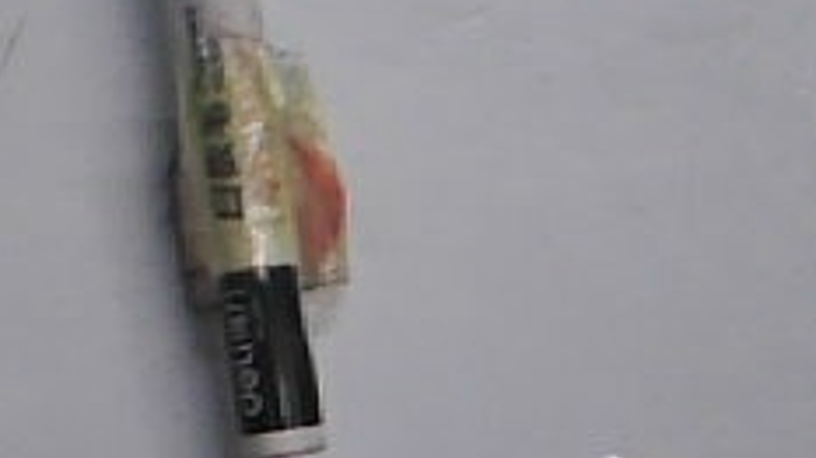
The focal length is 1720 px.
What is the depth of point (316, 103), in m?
0.320
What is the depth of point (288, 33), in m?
0.325
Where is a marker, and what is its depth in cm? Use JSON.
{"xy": [239, 169], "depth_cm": 29.8}
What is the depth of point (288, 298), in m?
0.296
